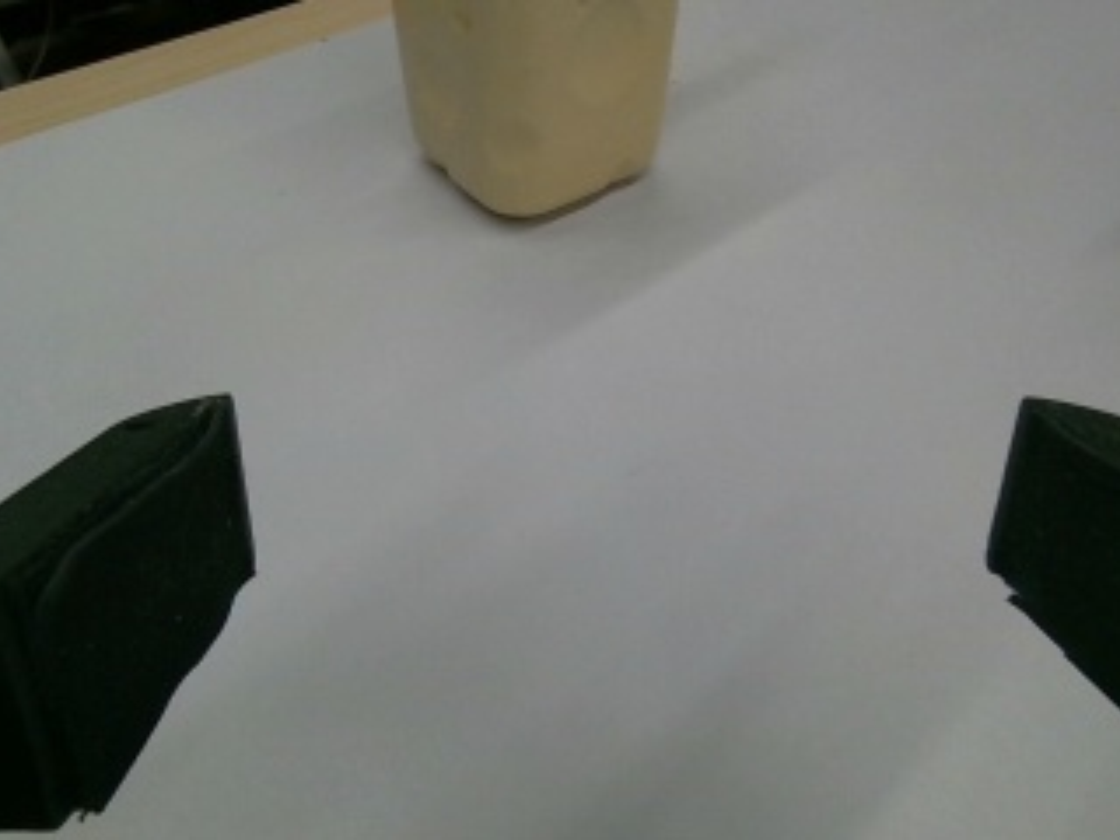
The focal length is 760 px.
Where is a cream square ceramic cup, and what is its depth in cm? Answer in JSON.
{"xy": [537, 75], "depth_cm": 23.9}
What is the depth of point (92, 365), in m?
0.241
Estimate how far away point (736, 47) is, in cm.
38.9
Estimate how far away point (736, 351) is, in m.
0.250
